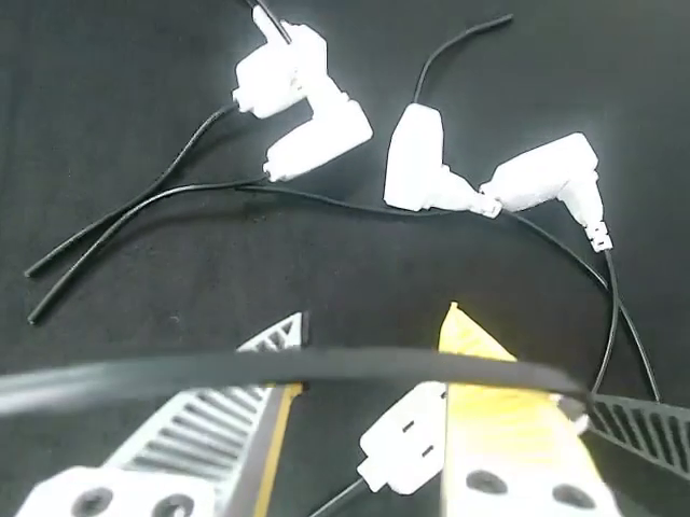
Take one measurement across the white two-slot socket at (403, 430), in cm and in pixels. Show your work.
Real size ≈ 3.8 cm
Edges: (399, 492), (406, 394)
Apparent size = √((406 − 399)² + (492 − 394)²) = 98 px
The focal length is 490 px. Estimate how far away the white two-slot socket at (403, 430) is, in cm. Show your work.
Distance from the camera = focal length × real size / apparent size = 490 × 3.8 / 98 = 19.0 cm
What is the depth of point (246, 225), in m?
0.243
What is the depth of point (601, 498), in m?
0.071
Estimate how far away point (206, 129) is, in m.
0.257
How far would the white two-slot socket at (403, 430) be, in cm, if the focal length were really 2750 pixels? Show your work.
Distance from the camera = focal length × real size / apparent size = 2750 × 3.8 / 98 = 106.6 cm
